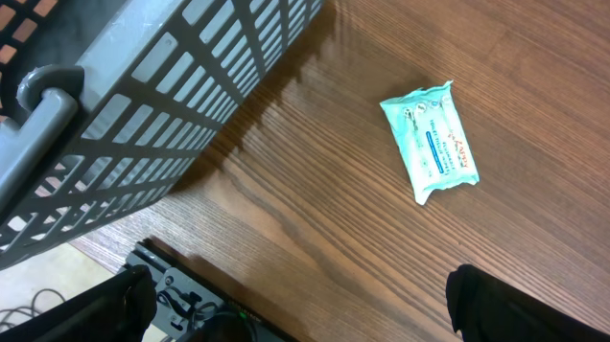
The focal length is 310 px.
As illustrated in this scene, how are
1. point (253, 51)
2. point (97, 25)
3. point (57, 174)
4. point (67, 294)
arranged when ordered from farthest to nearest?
point (67, 294) → point (97, 25) → point (253, 51) → point (57, 174)

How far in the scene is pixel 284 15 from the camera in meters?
0.250

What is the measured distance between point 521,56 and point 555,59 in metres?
0.042

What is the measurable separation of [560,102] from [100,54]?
46.3cm

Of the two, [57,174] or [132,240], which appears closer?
[57,174]

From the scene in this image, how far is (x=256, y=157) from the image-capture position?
1.241 ft

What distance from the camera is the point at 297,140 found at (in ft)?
1.238

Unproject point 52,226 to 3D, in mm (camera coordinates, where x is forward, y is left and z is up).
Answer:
(174, 143, -31)

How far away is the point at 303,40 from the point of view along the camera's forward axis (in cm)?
38.0

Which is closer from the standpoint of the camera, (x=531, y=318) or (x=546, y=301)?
(x=531, y=318)

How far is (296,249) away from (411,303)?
152 millimetres

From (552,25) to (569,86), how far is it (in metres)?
0.077

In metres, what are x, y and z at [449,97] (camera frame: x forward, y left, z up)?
(0.343, -0.160, 0.082)

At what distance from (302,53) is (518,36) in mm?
263

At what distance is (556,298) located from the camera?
0.364 m

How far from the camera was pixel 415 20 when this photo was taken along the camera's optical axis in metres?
0.378

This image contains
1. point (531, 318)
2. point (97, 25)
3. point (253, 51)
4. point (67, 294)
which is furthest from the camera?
point (67, 294)

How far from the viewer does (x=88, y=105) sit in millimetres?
130

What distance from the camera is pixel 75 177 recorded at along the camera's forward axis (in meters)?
0.157

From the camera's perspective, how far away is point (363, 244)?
0.372 m

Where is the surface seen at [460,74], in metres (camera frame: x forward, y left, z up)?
(0.375, -0.189, 0.117)

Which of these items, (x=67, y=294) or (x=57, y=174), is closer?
(x=57, y=174)

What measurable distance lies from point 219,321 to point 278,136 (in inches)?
8.75
